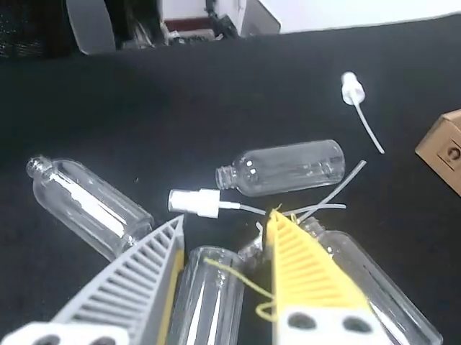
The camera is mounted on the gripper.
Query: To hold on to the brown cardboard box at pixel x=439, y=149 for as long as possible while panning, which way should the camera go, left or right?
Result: right
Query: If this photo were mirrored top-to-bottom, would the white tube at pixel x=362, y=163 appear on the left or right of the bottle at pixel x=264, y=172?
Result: right
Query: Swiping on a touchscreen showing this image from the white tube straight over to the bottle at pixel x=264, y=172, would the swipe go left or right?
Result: left
